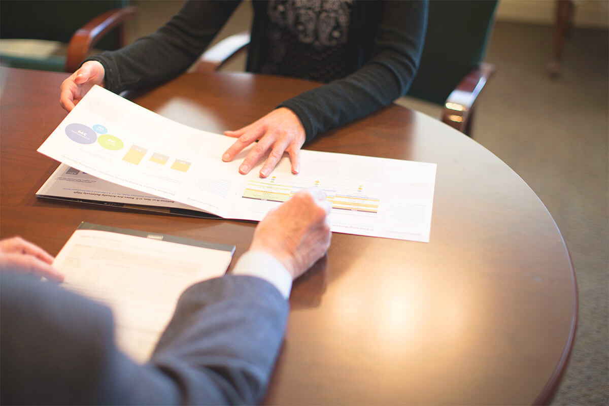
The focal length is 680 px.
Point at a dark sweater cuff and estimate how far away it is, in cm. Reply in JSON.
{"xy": [302, 117], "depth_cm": 110.0}
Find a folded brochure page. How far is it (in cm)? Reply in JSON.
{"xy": [220, 183], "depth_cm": 100.4}
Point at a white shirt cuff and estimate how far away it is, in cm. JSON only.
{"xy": [265, 269], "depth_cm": 82.0}
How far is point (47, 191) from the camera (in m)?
0.981
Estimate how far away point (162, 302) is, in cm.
81.7
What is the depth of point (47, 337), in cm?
59.5
